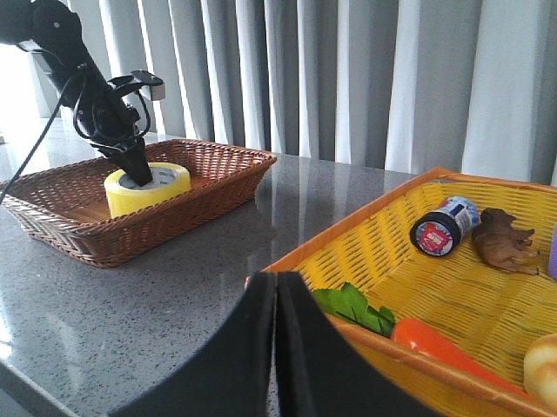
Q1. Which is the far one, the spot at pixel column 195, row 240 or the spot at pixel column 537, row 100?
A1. spot at pixel column 537, row 100

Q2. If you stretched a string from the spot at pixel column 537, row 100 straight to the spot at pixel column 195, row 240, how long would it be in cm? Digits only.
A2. 54.5

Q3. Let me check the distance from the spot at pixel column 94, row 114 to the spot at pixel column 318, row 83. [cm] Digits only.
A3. 49.8

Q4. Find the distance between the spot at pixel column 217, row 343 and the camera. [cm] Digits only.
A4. 7.7

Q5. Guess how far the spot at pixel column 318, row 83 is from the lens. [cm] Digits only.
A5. 88.4

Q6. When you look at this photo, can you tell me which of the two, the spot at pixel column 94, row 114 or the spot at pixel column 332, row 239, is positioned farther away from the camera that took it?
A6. spot at pixel column 94, row 114

